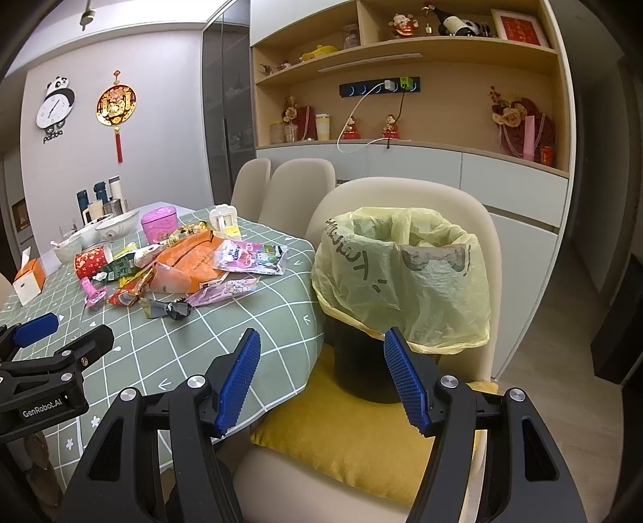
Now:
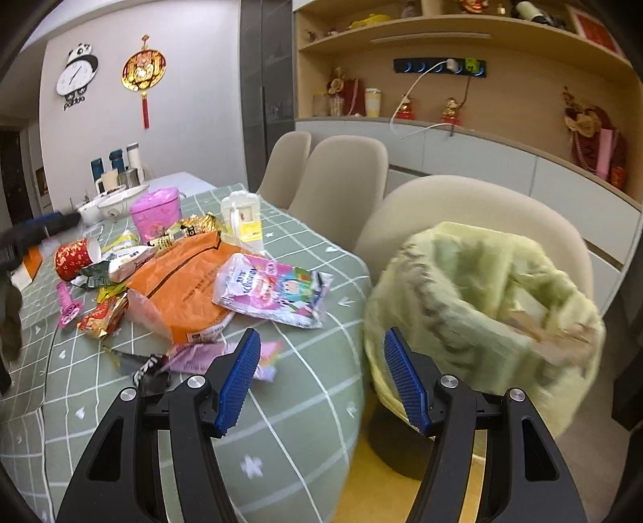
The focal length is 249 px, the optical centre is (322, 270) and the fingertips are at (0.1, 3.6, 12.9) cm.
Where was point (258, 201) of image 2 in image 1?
[235, 211]
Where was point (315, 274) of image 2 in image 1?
[277, 247]
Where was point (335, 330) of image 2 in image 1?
[292, 275]
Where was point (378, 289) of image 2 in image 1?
[317, 251]
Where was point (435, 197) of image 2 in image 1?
[361, 193]
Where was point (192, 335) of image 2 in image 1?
[202, 284]
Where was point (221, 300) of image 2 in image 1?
[219, 265]
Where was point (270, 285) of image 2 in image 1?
[249, 255]
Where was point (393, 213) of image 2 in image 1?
[328, 208]
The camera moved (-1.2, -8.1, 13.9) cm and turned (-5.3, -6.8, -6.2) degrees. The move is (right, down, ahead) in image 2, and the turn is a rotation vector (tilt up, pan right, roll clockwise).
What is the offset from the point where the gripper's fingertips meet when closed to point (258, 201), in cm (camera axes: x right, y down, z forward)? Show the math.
In image 1: (235, 211)
Lens distortion: too large to triangulate
Depth by eye: about 33.3 cm
Right of the camera: about -8.9 cm
Down from the camera: about -9.7 cm
Offset = (right, down, depth) - fingertips = (-8.9, -9.7, 33.3) - (0.1, 3.6, 12.9) = (-9.0, -13.3, 20.4) cm
Between the fingers? no
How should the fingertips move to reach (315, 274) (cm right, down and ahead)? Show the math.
In image 1: (277, 247)
Lens distortion: small
With the camera's turn undone = (277, 247) rotated by (5.3, 6.8, 6.2) degrees = (311, 221)
Parallax in y = 221 - 274 = -53 px
Pixels from centre = 221 - 270 = -49 px
Depth = (focal length * move down - pixels from centre * move ahead) / parallax = (249 * (-8.1) - (-49) * 13.9) / (-53) = (-2016.9 - (-681.1)) / (-53) = -1335.8 / (-53) = 25.2 cm
Right of the camera = (x - centre x) * depth / focal length = (315 - 322) * 25.2 / 249 = -0.7 cm
Down from the camera = (y - centre y) * depth / focal length = (274 - 270) * 25.2 / 249 = 0.4 cm
Offset = (right, down, depth) - fingertips = (-0.7, 0.4, 25.2) - (0.1, 3.6, 12.9) = (-0.8, -3.2, 12.3) cm
Between the fingers? no
